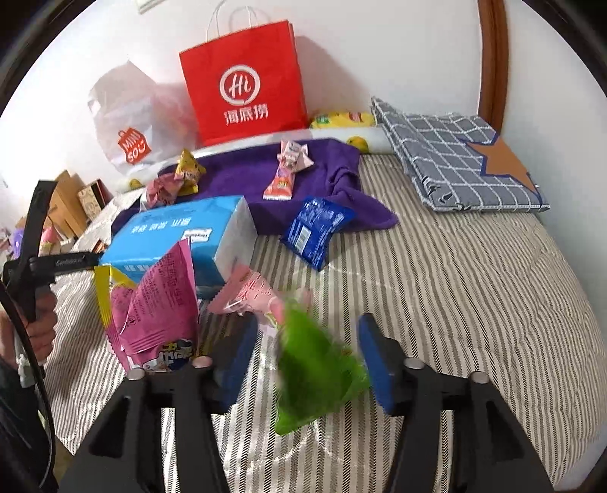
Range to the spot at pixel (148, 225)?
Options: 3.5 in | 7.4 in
7.4 in
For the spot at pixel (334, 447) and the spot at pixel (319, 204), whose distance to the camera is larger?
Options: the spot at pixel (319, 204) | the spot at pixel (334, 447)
the spot at pixel (319, 204)
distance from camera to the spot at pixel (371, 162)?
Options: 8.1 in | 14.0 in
14.0 in
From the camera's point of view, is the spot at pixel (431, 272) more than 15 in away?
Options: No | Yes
No
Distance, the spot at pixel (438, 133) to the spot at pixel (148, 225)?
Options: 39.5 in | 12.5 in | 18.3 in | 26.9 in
18.3 in
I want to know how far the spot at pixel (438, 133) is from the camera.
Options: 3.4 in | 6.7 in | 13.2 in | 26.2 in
13.2 in
